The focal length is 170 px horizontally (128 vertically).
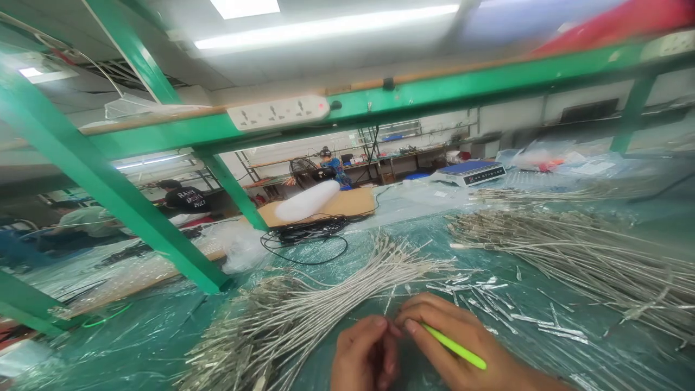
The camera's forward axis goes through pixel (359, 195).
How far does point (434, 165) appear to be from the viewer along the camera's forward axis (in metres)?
3.626

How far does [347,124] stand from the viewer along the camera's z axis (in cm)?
63.5

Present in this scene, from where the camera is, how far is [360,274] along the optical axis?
41.1 centimetres

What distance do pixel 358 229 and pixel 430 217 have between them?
0.292m

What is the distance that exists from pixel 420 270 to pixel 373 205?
0.515 m

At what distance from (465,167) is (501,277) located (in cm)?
77.7

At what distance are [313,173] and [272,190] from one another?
10.969 ft

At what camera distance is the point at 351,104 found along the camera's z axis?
34.3 centimetres

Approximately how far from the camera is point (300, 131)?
0.588m

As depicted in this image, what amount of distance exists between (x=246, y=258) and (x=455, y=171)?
107.2 cm

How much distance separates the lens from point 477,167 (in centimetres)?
92.9

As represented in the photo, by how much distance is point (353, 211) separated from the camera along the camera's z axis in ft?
2.667

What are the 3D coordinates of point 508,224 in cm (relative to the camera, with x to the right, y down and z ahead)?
(40.6, 10.5, 46.1)

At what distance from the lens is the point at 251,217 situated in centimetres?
73.8

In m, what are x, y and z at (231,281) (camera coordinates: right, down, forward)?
(-0.376, 0.336, 0.495)

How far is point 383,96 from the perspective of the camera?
34.2 centimetres

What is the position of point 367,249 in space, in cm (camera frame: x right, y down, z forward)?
(2.2, 22.6, 52.8)
